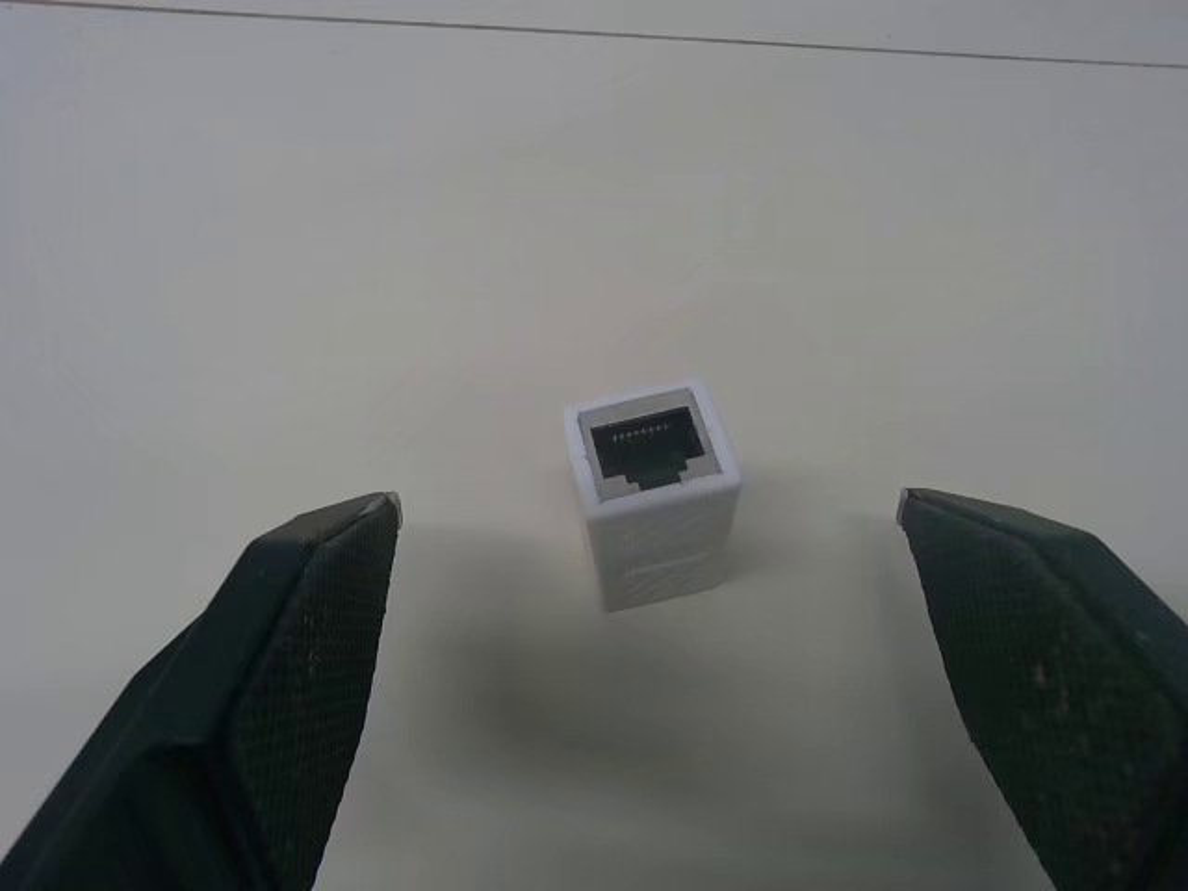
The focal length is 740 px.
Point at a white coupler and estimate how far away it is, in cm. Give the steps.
Location: (654, 490)
Endpoints: (586, 510), (740, 477)
Size in pixels = √((740 − 586)² + (510 − 477)²) = 157 px
Actual size ≈ 2.0 cm
Distance from the camera = focal length × actual size / size in pixels = 740 × 2.0 / 157 = 9.4 cm
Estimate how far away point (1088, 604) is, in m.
0.065
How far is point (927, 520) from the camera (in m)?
0.094
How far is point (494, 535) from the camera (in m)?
0.117
